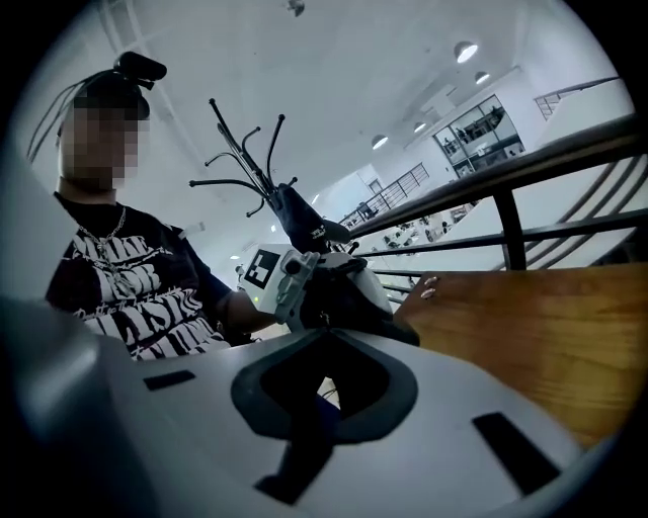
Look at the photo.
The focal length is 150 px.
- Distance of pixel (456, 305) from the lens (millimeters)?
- 367mm
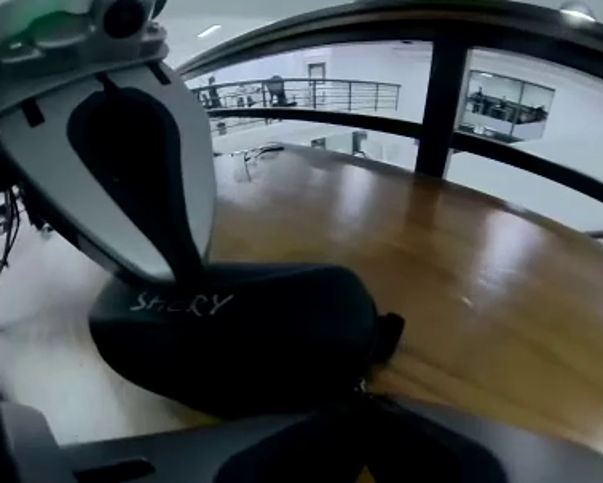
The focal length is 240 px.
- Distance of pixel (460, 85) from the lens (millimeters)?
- 308mm
